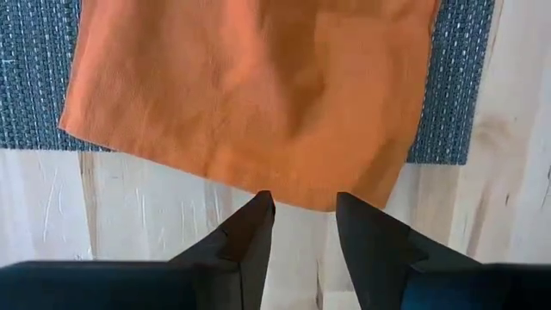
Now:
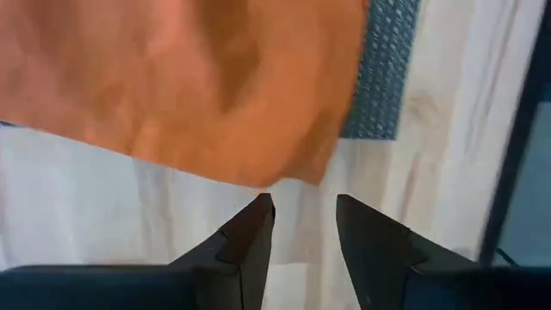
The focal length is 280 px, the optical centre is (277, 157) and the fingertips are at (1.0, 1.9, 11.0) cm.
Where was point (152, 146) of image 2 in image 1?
[224, 169]
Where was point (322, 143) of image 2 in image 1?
[388, 168]
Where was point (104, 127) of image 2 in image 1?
[184, 153]
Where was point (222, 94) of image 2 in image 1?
[289, 122]
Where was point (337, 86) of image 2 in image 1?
[402, 110]
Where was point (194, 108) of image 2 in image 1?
[263, 136]
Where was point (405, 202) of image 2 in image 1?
[476, 233]
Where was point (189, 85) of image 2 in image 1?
[260, 115]
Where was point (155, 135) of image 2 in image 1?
[227, 159]
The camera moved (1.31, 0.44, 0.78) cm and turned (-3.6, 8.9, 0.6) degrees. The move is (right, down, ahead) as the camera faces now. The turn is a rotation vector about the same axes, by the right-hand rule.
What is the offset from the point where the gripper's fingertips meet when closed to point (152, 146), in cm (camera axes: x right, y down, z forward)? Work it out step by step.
In image 1: (224, 169)
Lens distortion: small
With the camera's turn undone = (224, 169) rotated by (3.6, -8.9, -0.6) degrees = (177, 152)
Shift in x = 177 - 152 = 25 px
Pixels from centre = 177 - 277 = -100 px
Depth = (focal length * move right - pixels from centre * move ahead) / shift = (280 * 1.31 - (-100) * 0.78) / 25 = (366.8 - (-78)) / 25 = 444.8 / 25 = 17.8 cm
Right of the camera = (x - centre x) * depth / focal length = (152 - 277) * 17.8 / 280 = -7.9 cm
Down from the camera = (y - centre y) * depth / focal length = (146 - 157) * 17.8 / 280 = -0.7 cm
From the fingertips = (right, down, depth) - fingertips = (-7.9, -0.7, 17.8) - (1.0, 1.9, 11.0) = (-8.9, -2.6, 6.8) cm
Between the fingers? no
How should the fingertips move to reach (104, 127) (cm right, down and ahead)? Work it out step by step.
In image 1: (184, 153)
Lens distortion: small
With the camera's turn undone = (184, 153) rotated by (3.6, -8.9, -0.6) degrees = (132, 136)
Shift in x = 132 - 104 = 28 px
Pixels from centre = 132 - 277 = -145 px
Depth = (focal length * move right - pixels from centre * move ahead) / shift = (280 * 1.31 - (-145) * 0.78) / 28 = (366.8 - (-113.1)) / 28 = 479.9 / 28 = 17.1 cm
Right of the camera = (x - centre x) * depth / focal length = (104 - 277) * 17.1 / 280 = -10.6 cm
Down from the camera = (y - centre y) * depth / focal length = (127 - 157) * 17.1 / 280 = -1.8 cm
From the fingertips = (right, down, depth) - fingertips = (-10.6, -1.8, 17.1) - (1.0, 1.9, 11.0) = (-11.6, -3.7, 6.1) cm
Between the fingers? no
